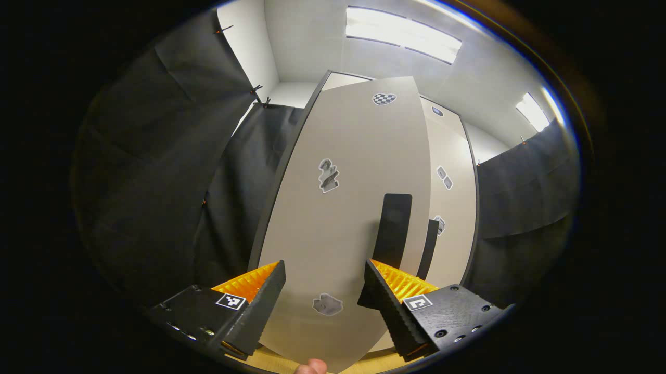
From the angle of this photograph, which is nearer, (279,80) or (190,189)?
(190,189)

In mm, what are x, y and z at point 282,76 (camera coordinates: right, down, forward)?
(-685, -1765, 1752)

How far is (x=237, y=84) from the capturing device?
0.589 m

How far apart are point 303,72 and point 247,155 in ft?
6.151

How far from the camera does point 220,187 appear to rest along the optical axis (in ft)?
1.973

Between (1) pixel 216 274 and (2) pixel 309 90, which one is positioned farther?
(2) pixel 309 90

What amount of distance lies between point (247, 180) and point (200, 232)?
34.8cm

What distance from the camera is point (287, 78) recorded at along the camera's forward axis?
179.4 centimetres

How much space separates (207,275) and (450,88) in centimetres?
290.9

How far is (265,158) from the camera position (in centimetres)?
67.9

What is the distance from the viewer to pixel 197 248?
495 mm

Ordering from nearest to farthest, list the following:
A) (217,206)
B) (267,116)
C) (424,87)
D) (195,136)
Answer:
(195,136) → (217,206) → (267,116) → (424,87)

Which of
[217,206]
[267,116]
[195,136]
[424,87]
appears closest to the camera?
[195,136]

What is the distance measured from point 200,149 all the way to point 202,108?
199mm

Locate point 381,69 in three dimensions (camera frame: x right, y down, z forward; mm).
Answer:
(596, -1624, 1460)

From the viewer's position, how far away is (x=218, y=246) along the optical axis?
53.6 cm

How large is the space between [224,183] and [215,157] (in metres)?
0.141

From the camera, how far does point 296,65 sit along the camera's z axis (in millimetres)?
1546

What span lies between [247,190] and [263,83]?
1.676 metres

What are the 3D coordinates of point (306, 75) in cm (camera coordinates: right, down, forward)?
(-34.4, -171.1, 173.0)

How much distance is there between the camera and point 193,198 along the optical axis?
489 millimetres

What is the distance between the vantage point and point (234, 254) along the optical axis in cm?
55.1
